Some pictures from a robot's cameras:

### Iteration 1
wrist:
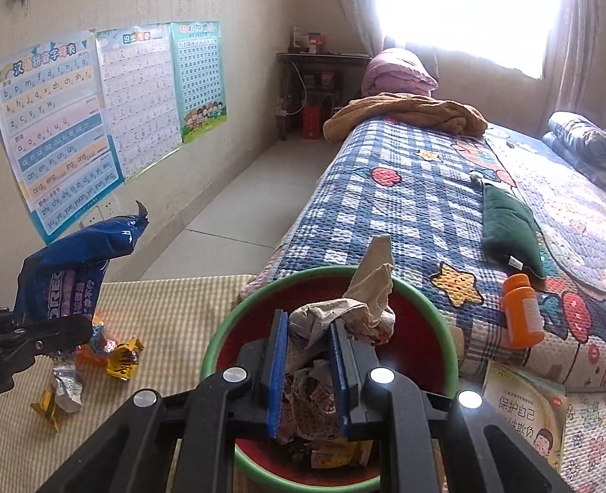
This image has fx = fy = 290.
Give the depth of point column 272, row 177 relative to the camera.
176.5 centimeters
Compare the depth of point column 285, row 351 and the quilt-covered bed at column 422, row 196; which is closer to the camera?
Point column 285, row 351
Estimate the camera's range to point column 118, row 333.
38.7 centimeters
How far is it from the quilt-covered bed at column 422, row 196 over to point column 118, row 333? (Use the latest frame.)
68.2 centimeters
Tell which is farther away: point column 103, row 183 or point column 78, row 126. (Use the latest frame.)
Point column 103, row 183

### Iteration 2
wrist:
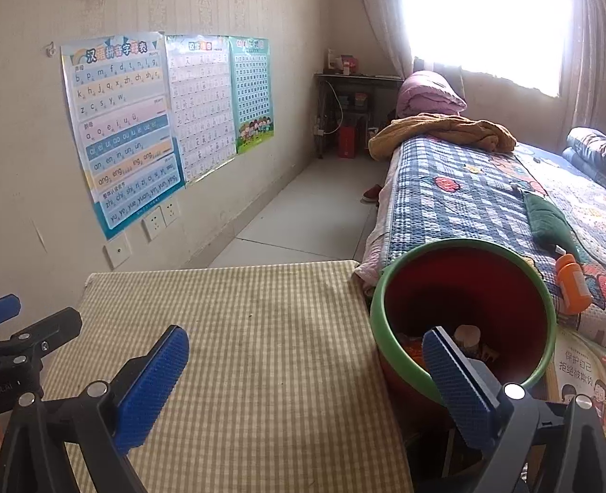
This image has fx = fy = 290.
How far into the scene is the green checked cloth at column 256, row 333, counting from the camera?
41.5 centimeters
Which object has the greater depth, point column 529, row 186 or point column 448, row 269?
Point column 529, row 186
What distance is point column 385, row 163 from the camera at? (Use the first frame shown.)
76.2 centimeters
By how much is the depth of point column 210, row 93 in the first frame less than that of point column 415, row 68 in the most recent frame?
73.7 centimeters
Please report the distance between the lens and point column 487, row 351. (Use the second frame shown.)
37.7 centimeters
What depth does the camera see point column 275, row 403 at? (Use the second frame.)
32.0 centimeters
